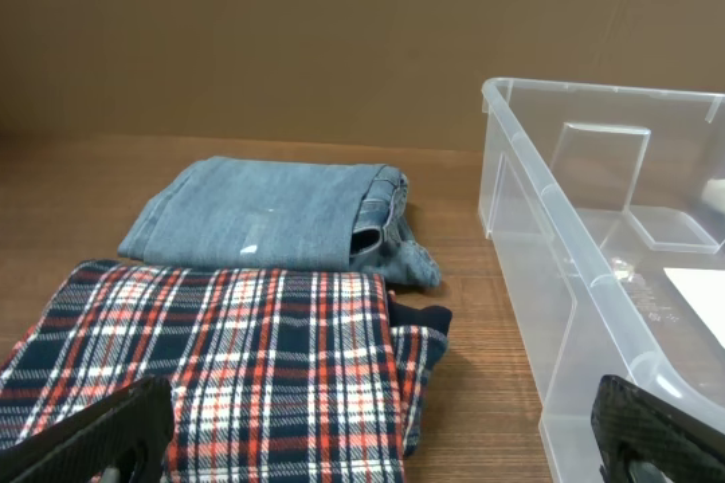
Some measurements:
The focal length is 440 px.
Are my fingertips within 25 cm of the plaid shirt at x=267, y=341?
(1) No
(2) Yes
2
Lateral offset direction of the denim at x=243, y=213 relative to the TCP: left or right?
(1) left
(2) right
1
